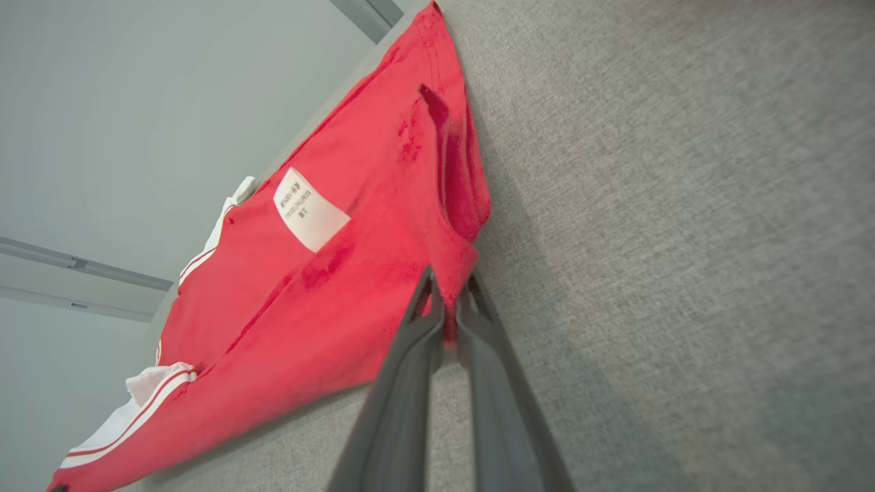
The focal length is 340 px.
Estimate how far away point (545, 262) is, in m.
0.111
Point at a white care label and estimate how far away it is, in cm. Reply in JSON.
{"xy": [314, 219], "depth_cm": 14.3}
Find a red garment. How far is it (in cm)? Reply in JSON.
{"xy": [287, 311], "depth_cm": 17.8}
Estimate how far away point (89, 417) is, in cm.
74.8
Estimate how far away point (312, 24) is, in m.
0.531
